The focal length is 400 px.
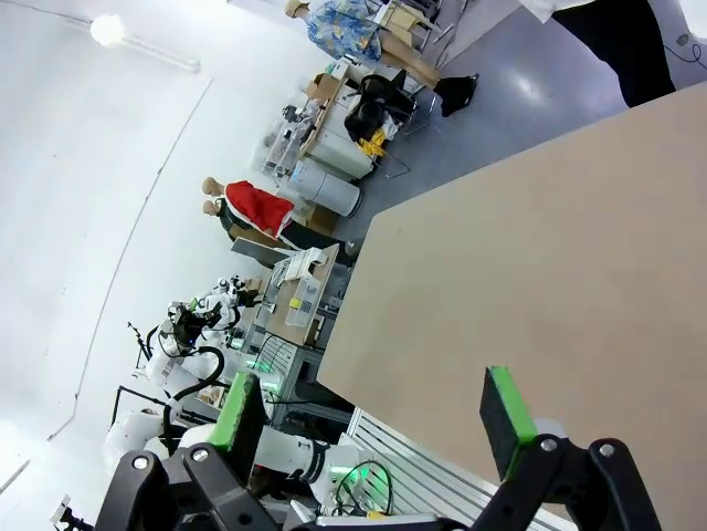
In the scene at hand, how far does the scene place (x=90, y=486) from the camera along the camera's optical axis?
10.316 feet

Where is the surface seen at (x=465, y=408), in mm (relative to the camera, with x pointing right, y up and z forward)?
(178, -227, 612)

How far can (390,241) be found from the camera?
1167mm

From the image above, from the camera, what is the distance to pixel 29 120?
3.076m

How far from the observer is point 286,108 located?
4.216 metres

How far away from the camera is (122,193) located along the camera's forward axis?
11.887ft

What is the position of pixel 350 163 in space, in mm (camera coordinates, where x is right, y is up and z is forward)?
(-73, 1212, 4388)

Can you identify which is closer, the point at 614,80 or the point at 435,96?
the point at 614,80

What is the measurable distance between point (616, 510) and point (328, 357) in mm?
1208

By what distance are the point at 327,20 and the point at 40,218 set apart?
341.3cm

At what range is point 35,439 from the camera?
9.763 ft

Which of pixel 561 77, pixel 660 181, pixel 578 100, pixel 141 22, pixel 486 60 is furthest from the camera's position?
pixel 141 22

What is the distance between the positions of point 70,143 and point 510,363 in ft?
14.982

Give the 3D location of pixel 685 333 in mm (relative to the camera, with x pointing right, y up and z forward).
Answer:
(358, -69, 325)

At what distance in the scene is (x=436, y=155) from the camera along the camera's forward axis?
3221 mm

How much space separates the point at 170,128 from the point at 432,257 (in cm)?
399.5

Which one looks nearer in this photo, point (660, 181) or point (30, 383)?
point (660, 181)

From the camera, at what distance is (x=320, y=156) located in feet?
13.974

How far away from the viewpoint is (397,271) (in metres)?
1.048

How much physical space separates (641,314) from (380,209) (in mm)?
3656

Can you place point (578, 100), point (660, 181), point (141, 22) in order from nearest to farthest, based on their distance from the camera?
point (660, 181), point (578, 100), point (141, 22)

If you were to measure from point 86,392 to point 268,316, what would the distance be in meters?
2.247

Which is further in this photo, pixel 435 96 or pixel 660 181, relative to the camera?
pixel 435 96
